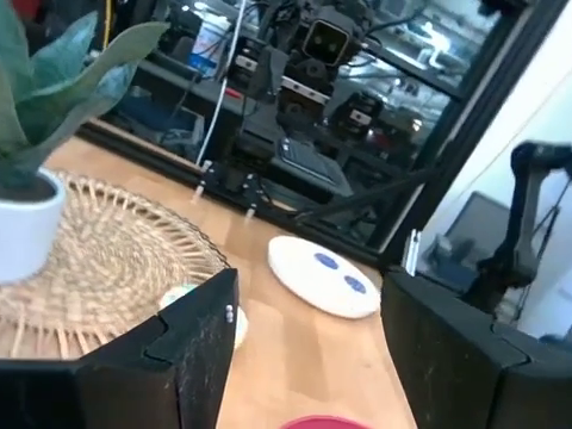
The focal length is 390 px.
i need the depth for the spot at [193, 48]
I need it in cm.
137.1 cm
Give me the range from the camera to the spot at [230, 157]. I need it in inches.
29.5 in
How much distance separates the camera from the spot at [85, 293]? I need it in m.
0.342 m
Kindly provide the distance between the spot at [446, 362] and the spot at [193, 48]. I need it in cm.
149.0 cm
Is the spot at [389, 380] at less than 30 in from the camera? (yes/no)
Yes
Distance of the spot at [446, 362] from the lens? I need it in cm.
6.8 cm
